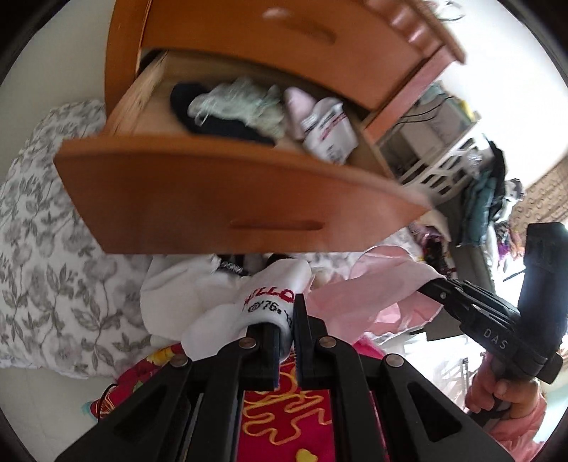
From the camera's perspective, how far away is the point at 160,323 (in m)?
0.202

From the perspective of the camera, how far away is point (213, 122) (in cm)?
23.7

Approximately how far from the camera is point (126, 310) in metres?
0.257

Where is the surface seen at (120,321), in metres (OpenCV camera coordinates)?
(-0.243, 0.115, 0.246)

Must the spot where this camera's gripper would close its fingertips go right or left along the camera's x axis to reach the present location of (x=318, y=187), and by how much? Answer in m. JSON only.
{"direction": "right", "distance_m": 0.028}

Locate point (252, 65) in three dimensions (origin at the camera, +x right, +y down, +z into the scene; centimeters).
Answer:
(-5.4, -31.5, 28.6)

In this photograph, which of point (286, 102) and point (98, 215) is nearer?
point (98, 215)

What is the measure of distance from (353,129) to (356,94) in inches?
2.89

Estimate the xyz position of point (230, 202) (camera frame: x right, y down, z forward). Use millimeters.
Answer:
(-39, -31, 159)

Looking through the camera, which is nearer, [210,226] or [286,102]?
[210,226]

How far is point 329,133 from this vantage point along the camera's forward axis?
1.044 ft

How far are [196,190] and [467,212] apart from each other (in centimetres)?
99.4

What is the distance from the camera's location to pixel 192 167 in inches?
4.60

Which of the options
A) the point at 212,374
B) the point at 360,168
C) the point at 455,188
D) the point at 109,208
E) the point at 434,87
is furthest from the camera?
the point at 455,188

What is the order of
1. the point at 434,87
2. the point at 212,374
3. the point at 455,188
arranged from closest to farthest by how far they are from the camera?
the point at 212,374 < the point at 434,87 < the point at 455,188

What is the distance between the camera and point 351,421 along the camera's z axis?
4.0 cm

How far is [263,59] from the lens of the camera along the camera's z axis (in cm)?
20.3

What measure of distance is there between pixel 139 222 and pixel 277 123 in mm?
245

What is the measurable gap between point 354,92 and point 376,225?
215 millimetres

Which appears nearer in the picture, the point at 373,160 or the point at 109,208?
the point at 109,208

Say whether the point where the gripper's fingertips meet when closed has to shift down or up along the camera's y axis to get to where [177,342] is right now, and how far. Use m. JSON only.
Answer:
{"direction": "down", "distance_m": 0.077}

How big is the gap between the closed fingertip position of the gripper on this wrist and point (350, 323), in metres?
0.068

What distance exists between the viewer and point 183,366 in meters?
0.063

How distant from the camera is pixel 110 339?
225 millimetres

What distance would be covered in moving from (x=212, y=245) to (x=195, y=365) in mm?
159

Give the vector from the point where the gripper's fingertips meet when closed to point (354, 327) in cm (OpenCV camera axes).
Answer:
(5.7, 3.2, 2.8)

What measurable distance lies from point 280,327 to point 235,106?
0.953 ft
